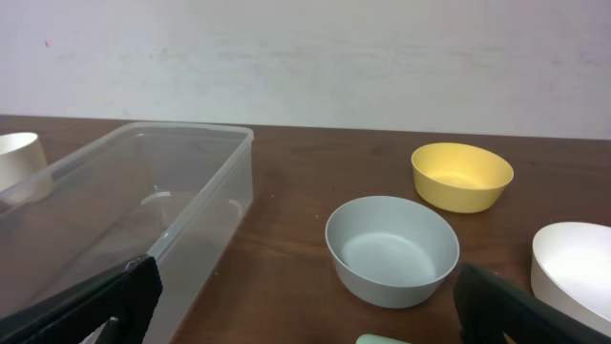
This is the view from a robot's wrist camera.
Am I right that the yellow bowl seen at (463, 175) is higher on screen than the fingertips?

yes

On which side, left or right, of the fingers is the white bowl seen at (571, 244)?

right

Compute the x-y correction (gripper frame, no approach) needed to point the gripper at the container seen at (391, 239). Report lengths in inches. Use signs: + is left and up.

(-3.9, -5.6)

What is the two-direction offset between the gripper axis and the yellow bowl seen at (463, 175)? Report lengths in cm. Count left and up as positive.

(-22.9, -11.9)

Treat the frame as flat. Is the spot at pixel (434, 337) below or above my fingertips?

below

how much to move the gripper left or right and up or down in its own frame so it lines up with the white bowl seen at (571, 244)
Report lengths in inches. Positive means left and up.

(-9.9, -4.4)

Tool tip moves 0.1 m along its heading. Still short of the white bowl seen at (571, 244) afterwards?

yes

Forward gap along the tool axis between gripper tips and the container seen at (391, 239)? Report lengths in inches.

8.3

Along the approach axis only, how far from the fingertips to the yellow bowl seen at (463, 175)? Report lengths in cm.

33.0

